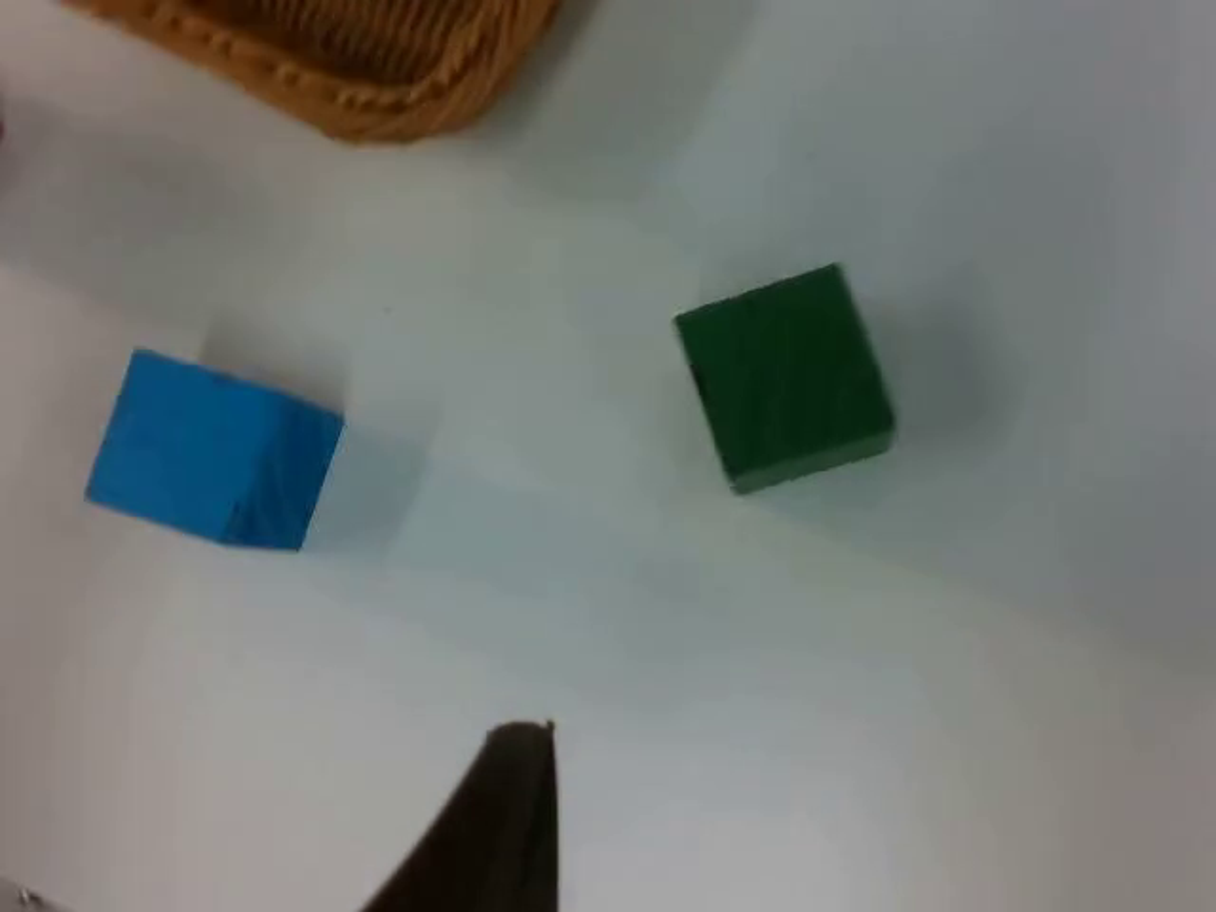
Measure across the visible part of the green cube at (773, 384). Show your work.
Physical size: about 4.8 cm
Opposite edges: (703, 408), (875, 352)
Size in pixels = sqrt((875 - 703)^2 + (408 - 352)^2) = 181 px
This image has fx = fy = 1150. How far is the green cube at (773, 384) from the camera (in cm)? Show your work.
Depth = focal length * physical size / size in pixels = 1150 * 4.8 / 181 = 30.5 cm
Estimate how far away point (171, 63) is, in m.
0.413
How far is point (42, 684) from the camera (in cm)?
39.3
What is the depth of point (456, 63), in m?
0.322
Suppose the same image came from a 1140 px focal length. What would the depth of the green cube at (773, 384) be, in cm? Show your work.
Depth = focal length * physical size / size in pixels = 1140 * 4.8 / 181 = 30.2 cm
